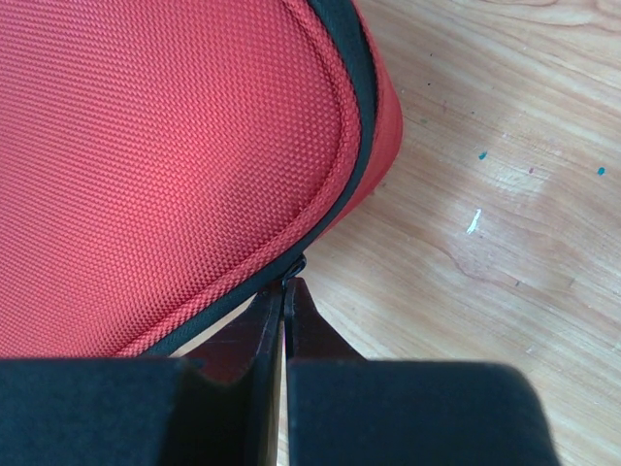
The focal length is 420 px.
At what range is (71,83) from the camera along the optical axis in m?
0.115

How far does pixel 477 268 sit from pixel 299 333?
0.409 ft

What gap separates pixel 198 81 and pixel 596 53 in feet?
0.513

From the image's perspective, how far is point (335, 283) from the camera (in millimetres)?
208

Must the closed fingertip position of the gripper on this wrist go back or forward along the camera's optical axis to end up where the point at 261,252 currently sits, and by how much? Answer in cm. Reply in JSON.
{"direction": "back", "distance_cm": 4.0}

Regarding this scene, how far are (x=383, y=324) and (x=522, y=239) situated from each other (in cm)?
7.4

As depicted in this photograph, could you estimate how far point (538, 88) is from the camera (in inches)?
6.74

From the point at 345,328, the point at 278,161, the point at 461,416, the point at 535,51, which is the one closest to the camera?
the point at 461,416

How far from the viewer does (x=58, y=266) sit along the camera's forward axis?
0.126 metres

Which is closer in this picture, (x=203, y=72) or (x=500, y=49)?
(x=203, y=72)

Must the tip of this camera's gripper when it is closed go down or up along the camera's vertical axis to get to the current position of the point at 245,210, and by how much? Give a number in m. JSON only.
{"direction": "up", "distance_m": 0.025}

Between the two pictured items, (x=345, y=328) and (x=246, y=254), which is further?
(x=345, y=328)

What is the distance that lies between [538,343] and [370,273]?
8.0 cm

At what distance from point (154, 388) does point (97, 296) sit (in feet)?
0.346

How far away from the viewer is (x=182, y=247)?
0.371 feet

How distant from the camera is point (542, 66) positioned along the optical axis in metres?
0.170

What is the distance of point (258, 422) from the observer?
0.179 ft

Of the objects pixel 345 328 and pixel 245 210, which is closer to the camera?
pixel 245 210

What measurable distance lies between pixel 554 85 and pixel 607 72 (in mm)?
19

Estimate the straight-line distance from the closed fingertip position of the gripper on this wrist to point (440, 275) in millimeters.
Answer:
81

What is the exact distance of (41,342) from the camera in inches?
5.28

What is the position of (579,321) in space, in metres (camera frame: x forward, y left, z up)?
(0.181, -0.116, -0.038)

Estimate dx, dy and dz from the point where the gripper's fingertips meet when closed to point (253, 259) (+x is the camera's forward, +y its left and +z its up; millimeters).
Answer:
(-39, 7, 12)

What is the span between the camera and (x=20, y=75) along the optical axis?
0.119 meters

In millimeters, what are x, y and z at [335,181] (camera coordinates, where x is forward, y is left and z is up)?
(104, -6, 13)

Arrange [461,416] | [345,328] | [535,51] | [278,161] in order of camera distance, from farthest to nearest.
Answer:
1. [345,328]
2. [535,51]
3. [278,161]
4. [461,416]

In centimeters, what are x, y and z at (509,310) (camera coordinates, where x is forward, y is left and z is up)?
(18.8, -8.9, -3.5)
